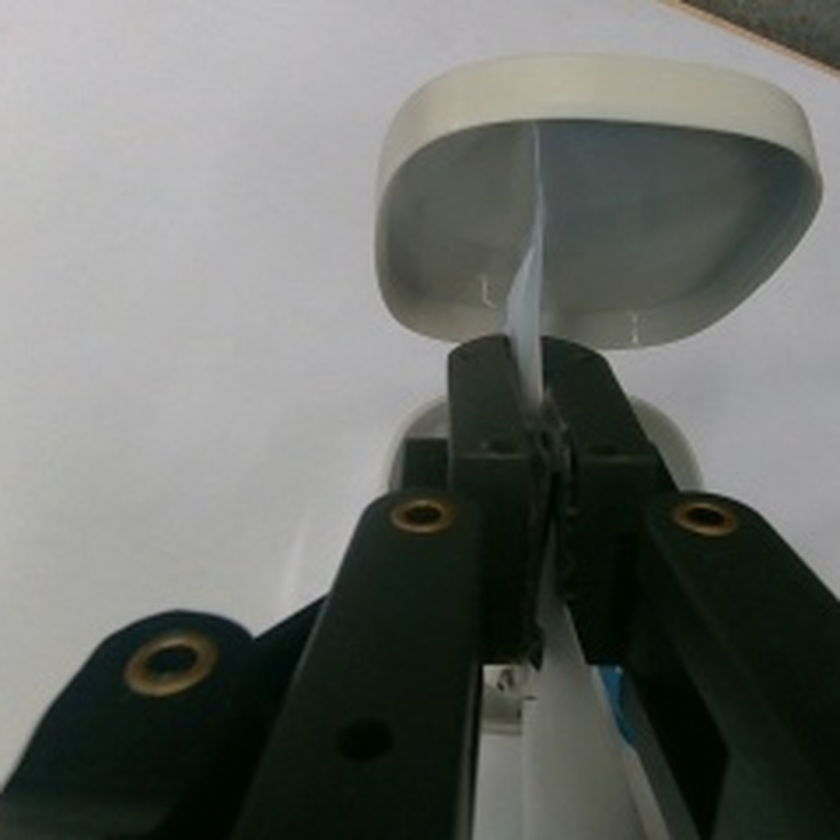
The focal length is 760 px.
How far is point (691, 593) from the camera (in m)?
0.07
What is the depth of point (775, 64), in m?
0.34
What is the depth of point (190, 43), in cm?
31.3
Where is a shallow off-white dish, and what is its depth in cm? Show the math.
Position in the image: (600, 194)
Endpoints: (380, 191), (817, 211)
Size in the image = √((817 − 380)² + (211 − 191)²) = 437 px
Real size ≈ 7.1 cm
Depth = focal length × real size / size in the image = 760 × 7.1 / 437 = 12.3 cm
